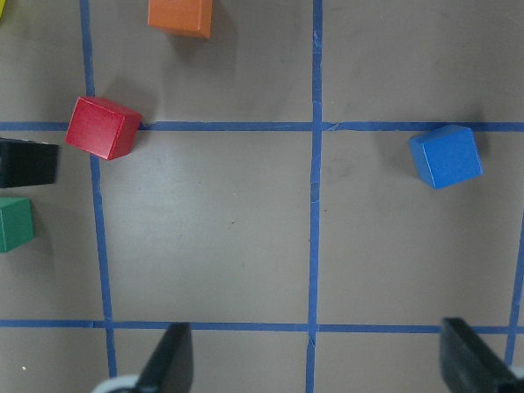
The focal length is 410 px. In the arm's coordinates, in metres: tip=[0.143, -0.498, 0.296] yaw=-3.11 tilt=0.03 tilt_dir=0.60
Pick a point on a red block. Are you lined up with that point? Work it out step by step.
Red block: at (102, 128)
Spot straight below the gripper: (300, 199)
Gap right in the picture ≈ -0.192 m
Gap up in the picture ≈ 0.083 m
Picture right, in the arm's axes = (cos(yaw), sin(yaw)) = (cos(-3.11), sin(-3.11)) = (-1.000, -0.032)
Picture up, in the arm's axes = (-sin(yaw), cos(yaw)) = (0.032, -1.000)
Move = gap right * picture right + gap up * picture up = -0.192 * (-1.000, -0.032) + 0.083 * (0.032, -1.000) = (0.195, -0.077) m
Goal = tip + move = (0.143, -0.498) + (0.195, -0.077) = (0.338, -0.575) m
Distance to move = sqrt(0.195^2 + (-0.077)^2) = 0.210 m
Lined up (within 0.02 m)? 0.210 >= 0.02, so no
